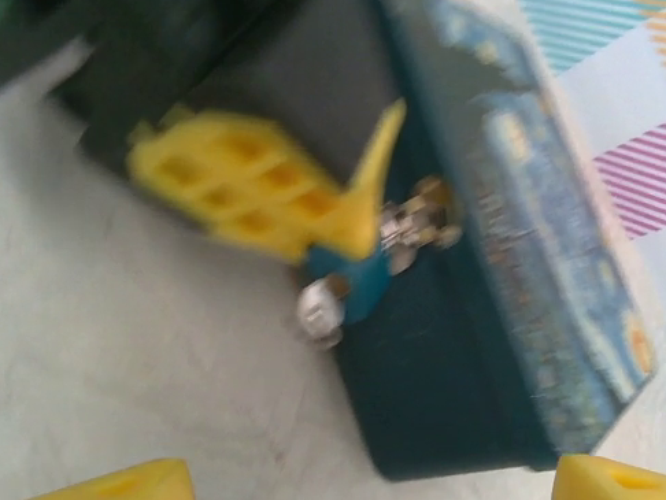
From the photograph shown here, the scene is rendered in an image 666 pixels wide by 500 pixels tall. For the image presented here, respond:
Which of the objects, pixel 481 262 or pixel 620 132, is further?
pixel 620 132

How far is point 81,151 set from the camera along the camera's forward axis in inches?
4.56

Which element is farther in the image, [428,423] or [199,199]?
[428,423]

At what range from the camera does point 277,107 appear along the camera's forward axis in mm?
96

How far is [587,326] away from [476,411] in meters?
0.061

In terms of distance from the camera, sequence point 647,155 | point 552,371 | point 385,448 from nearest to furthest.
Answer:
point 552,371
point 385,448
point 647,155

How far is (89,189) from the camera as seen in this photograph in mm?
180

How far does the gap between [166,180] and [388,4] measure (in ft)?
0.345

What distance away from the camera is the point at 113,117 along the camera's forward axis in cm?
10.4

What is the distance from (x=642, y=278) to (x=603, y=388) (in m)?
0.337

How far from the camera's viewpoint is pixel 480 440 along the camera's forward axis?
167 millimetres

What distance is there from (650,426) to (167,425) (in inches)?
14.33

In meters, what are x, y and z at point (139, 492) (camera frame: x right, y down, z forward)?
(-0.028, 0.035, 0.078)

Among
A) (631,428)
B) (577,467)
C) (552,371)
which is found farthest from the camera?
(631,428)

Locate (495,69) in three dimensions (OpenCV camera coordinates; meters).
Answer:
(0.067, -0.075, 0.223)

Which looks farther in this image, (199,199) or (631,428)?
(631,428)

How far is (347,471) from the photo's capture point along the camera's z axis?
0.660 feet

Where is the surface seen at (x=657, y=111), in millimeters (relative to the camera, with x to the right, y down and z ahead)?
(288, -123, 468)

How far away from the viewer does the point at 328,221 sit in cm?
12.7

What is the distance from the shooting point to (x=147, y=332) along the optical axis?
0.571 ft

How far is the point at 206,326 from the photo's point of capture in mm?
187

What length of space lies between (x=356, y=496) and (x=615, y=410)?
0.101 meters

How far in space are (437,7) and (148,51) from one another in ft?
0.486
